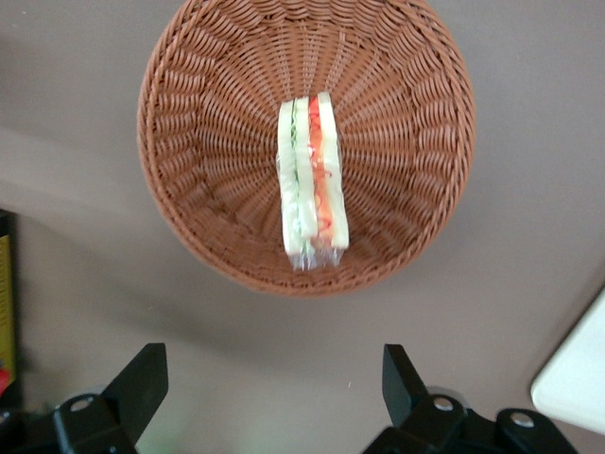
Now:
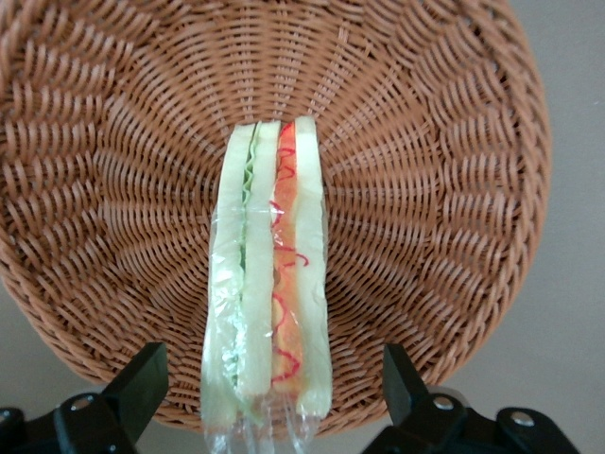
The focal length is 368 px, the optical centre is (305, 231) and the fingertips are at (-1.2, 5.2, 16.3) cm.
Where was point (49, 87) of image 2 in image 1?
[174, 94]
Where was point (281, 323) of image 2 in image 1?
[320, 205]
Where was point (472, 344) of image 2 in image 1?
[439, 223]
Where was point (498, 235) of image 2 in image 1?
[449, 153]
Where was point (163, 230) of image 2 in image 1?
[242, 173]
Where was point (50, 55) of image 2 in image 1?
[175, 75]
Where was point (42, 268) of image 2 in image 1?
[178, 201]
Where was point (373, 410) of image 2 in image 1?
[383, 269]
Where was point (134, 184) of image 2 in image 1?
[223, 147]
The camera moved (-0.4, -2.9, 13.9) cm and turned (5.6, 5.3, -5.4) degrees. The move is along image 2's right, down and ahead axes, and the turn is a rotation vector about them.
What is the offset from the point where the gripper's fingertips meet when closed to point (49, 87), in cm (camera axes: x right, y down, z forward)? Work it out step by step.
Match in image 1: (174, 94)
Lens distortion: small
With the camera's turn undone = (174, 94) rotated by (-5.6, -5.3, 5.4) degrees = (151, 116)
Shift in x = 151 − 49 = 102 px
Pixels from centre = 151 − 305 = -154 px
Depth = (focal length × move right − pixels from centre × move ahead) / shift = (368 × (-0.4) − (-154) × 13.9) / 102 = (-147.2 − (-2140.6)) / 102 = 1993.4 / 102 = 19.5 cm
Right of the camera ≈ -13.7 cm
Down from the camera ≈ -7.7 cm
From the fingertips = (right, down, depth) − fingertips = (-13.7, -7.7, 19.5) − (-1.2, 5.2, 16.3) = (-12.5, -12.9, 3.2) cm
Would the fingertips close on that exact spot? no
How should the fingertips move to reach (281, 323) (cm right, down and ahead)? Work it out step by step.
Match in image 1: (320, 205)
Lens distortion: small
With the camera's turn undone = (320, 205) rotated by (-5.6, -5.3, 5.4) degrees = (287, 241)
Shift in y = 241 − 323 = -82 px
Pixels from centre = 241 − 231 = 10 px
Depth = (focal length × move down − pixels from centre × move ahead) / shift = (368 × (-2.9) − 10 × 13.9) / (-82) = (-1067.2 − 139) / (-82) = -1206.2 / (-82) = 14.7 cm
Right of the camera = (x − centre x) × depth / focal length = (281 − 305) × 14.7 / 368 = -1.0 cm
Down from the camera = (y − centre y) × depth / focal length = (323 − 231) × 14.7 / 368 = 3.7 cm
From the fingertips = (right, down, depth) − fingertips = (-1.0, 3.7, 14.7) − (-1.2, 5.2, 16.3) = (0.2, -1.5, -1.6) cm
Would the fingertips close on that exact spot? maybe
